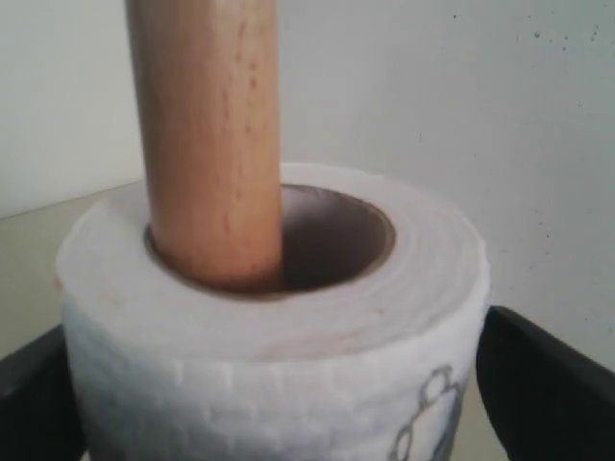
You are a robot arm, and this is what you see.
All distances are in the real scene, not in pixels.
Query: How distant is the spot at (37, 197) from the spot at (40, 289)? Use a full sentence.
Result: The distance of the spot at (40, 289) from the spot at (37, 197) is about 24 cm.
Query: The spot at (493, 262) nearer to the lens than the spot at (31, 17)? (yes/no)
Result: yes
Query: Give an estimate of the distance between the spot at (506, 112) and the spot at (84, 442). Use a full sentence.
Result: The distance from the spot at (506, 112) to the spot at (84, 442) is 42 cm.
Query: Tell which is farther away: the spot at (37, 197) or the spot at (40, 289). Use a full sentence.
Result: Between the spot at (37, 197) and the spot at (40, 289), the object deeper in the scene is the spot at (37, 197).
